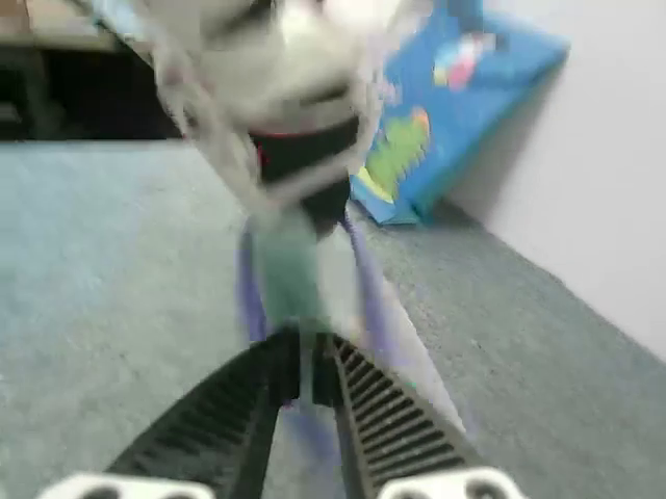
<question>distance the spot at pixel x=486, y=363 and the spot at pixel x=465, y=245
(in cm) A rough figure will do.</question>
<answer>18</answer>
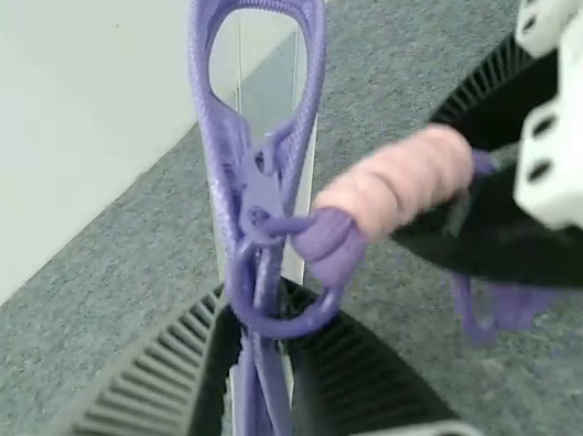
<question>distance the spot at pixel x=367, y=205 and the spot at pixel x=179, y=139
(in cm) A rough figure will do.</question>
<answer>47</answer>
